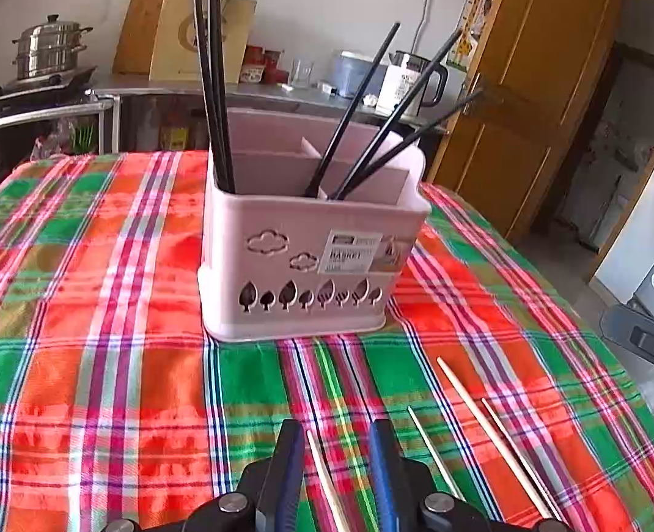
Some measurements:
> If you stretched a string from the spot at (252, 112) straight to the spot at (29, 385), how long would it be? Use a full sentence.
The estimated distance from the spot at (29, 385) to the spot at (252, 112) is 24 cm.
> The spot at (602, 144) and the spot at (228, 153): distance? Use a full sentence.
From the spot at (602, 144) to the spot at (228, 153) it is 383 cm.
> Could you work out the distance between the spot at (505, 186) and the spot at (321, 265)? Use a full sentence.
The distance from the spot at (505, 186) to the spot at (321, 265) is 162 cm.
